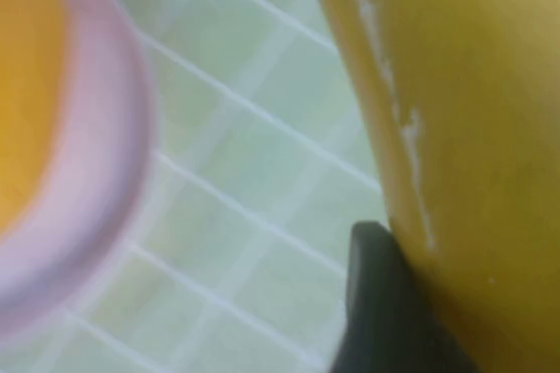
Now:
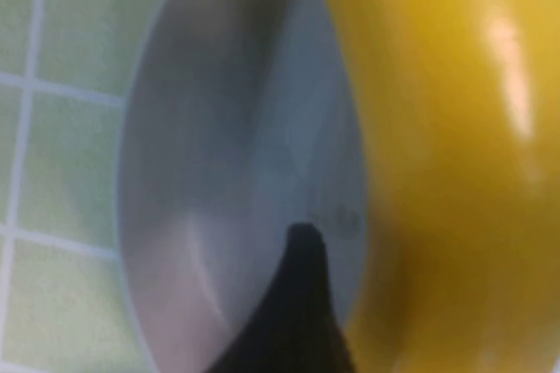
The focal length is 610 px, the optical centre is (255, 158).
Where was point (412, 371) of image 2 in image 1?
on the gripper
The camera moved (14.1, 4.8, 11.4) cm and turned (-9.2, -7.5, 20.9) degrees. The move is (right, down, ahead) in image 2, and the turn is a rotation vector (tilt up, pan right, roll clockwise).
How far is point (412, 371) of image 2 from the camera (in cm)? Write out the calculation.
Match in image 1: it moves with the camera, so can't triangulate
Estimated depth: about 6.8 cm
